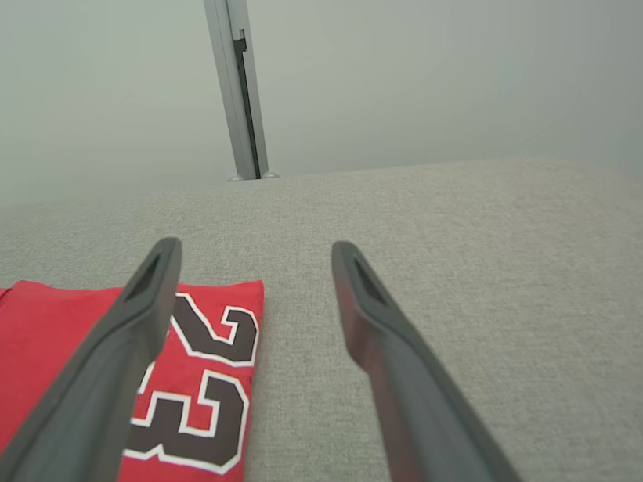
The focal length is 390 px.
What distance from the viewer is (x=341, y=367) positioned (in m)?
0.214

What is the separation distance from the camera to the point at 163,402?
0.169m

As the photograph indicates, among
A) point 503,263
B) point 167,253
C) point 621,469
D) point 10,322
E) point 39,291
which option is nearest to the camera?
point 167,253

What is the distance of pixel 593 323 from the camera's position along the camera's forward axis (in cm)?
23.9

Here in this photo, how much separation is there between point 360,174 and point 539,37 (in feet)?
1.346

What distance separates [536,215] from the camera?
33.5 centimetres

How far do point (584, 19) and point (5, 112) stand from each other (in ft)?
3.299

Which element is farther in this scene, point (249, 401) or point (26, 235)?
point (26, 235)

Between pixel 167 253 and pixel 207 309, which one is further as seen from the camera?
pixel 207 309

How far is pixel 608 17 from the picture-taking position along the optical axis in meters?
0.607

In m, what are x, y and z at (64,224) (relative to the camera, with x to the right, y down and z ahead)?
(-0.275, -0.018, 0.370)

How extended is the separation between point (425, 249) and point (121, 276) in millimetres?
236

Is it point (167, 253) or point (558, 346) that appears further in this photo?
point (558, 346)

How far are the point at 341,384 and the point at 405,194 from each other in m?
0.222

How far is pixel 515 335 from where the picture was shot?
0.764 feet

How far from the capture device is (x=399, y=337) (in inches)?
3.16

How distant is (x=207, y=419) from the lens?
0.166m

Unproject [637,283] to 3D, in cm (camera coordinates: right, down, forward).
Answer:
(19.7, 2.7, 26.5)

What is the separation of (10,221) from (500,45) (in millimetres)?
737

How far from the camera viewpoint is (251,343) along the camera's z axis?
206 millimetres

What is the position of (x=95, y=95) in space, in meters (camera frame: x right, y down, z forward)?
(-0.412, -0.269, 0.631)

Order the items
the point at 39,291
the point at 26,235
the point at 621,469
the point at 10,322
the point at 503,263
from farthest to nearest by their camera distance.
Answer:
the point at 26,235 → the point at 503,263 → the point at 39,291 → the point at 10,322 → the point at 621,469

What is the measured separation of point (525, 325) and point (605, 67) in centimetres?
61.5
